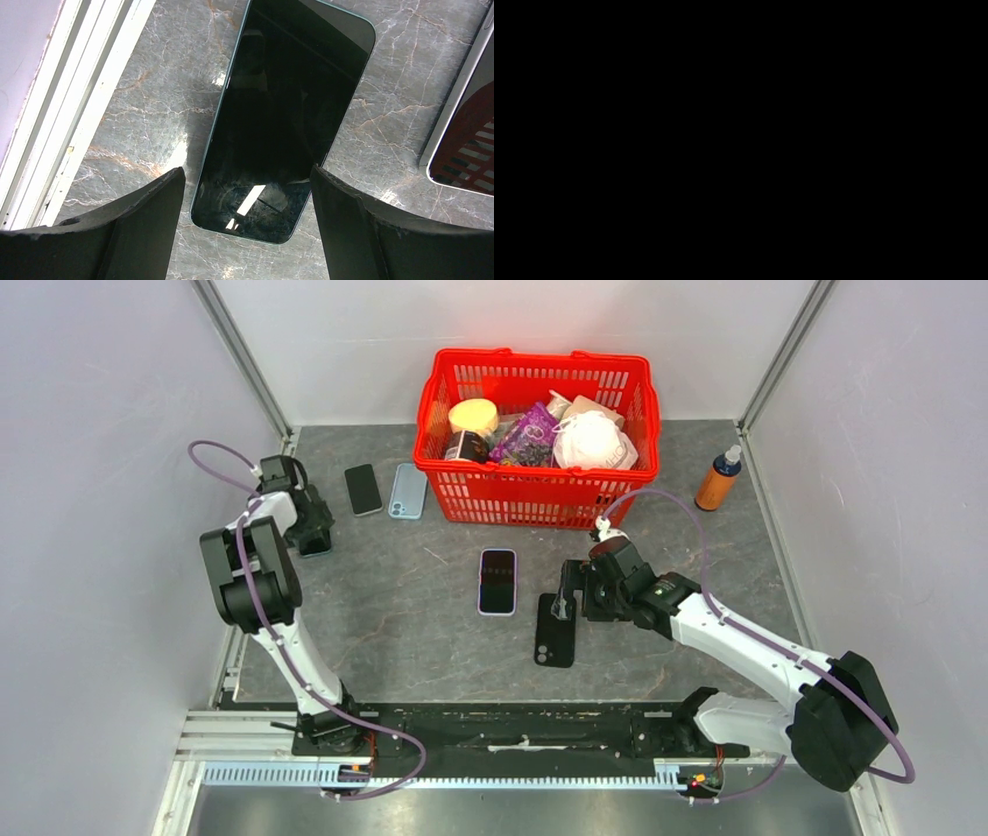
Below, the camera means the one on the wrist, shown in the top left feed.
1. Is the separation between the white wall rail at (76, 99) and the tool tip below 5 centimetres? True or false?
false
